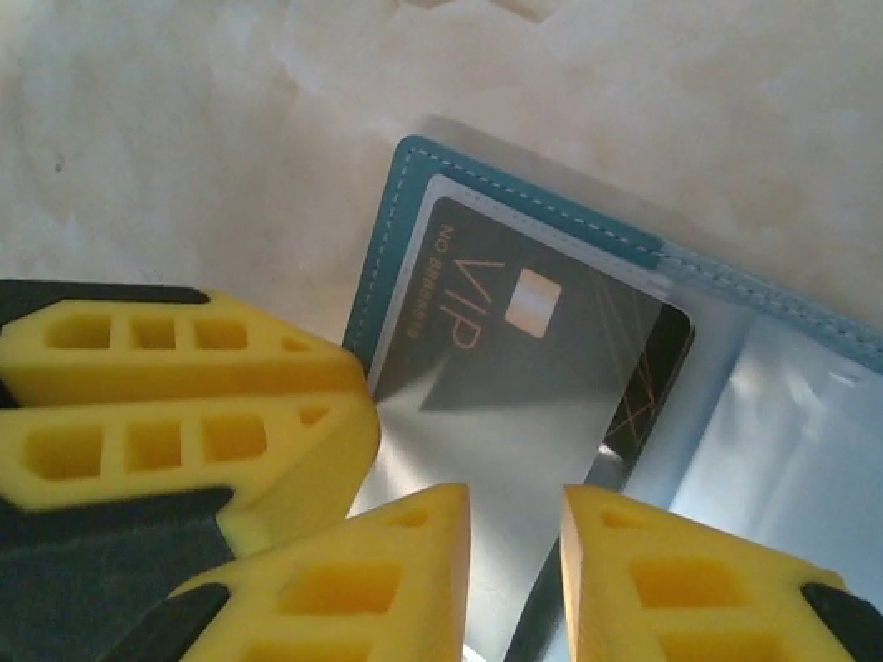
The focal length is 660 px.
For this image, determine the depth of the black VIP credit card.
4.9 in
How much should the claw move across and up or down to aim at the black VIP credit card?
Left 0.0 in; up 0.4 in
